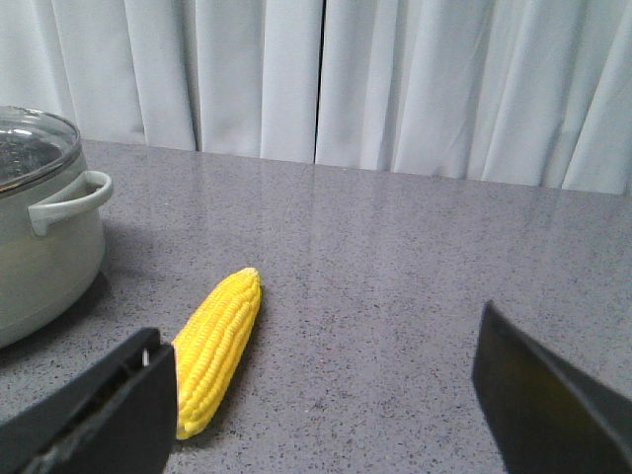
the pale grey-green steel-lined electric pot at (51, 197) lateral position vs fingertips = 19.8 cm to the left
the pale grey-green steel-lined electric pot approach-axis distance ahead of gripper = 24.8 cm
